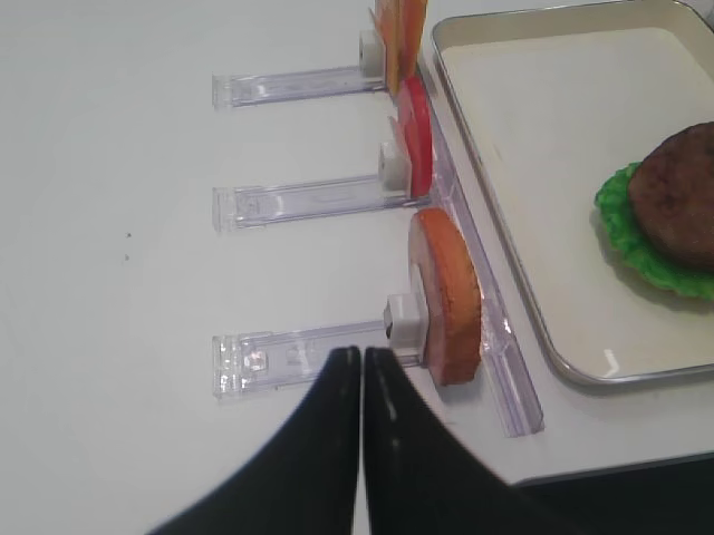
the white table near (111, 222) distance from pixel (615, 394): 13.7 inches
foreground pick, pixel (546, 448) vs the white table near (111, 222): Pixel (546, 448)
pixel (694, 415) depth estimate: 12.6 inches
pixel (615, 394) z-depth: 12.8 inches
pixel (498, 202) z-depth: 15.0 inches
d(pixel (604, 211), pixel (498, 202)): 2.6 inches
